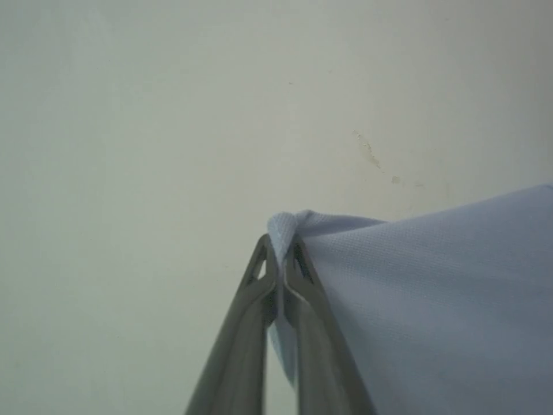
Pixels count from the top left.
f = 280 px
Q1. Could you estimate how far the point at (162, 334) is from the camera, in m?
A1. 0.556

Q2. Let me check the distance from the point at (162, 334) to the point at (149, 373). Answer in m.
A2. 0.082

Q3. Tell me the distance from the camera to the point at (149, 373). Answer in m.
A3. 0.559

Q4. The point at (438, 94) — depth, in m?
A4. 0.574

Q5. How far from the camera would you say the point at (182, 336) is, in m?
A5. 0.554

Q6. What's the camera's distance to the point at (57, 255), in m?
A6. 0.548

